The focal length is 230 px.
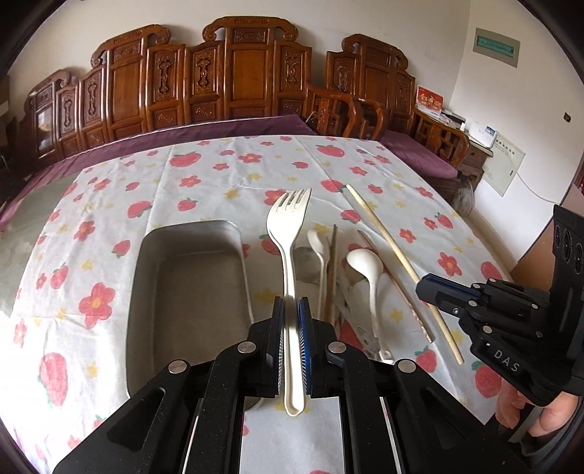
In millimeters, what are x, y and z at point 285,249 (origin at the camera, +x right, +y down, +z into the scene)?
(-4, 1, 143)

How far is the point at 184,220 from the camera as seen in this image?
0.330 metres

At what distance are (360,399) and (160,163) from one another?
1.903 feet

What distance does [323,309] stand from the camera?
247 mm

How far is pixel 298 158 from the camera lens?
1.686 ft

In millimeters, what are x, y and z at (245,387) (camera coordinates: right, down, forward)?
(-16, 49, 66)

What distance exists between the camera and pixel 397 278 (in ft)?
0.984

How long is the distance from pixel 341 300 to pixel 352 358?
0.660 feet

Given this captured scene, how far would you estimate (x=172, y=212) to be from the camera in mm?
341

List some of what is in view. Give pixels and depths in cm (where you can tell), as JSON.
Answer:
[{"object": "white spoon", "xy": [365, 263], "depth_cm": 28.0}, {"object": "low cabinet", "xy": [475, 146]}, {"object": "flowered tablecloth", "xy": [219, 182], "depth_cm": 41.0}, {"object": "cream fork", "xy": [288, 233], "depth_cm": 14.9}, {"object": "carved wooden bench", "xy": [248, 84], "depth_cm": 96.0}, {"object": "metal tray", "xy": [190, 224], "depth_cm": 25.4}]

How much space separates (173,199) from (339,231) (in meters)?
0.299

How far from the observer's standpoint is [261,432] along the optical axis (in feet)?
0.513

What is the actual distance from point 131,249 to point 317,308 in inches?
11.12

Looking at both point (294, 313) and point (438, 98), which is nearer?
point (294, 313)

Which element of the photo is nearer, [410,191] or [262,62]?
[410,191]

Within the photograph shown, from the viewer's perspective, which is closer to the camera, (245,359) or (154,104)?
(245,359)

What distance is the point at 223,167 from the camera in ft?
1.475

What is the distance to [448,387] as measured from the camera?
0.189m
